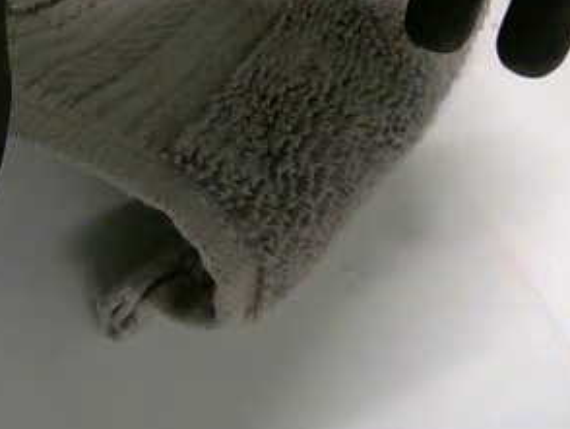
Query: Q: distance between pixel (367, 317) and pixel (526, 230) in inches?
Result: 3.3 inches
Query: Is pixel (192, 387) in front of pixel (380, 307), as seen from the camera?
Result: Yes
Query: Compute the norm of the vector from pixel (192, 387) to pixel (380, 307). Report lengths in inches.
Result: 2.8 inches
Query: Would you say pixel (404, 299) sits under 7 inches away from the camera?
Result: No
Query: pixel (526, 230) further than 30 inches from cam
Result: No
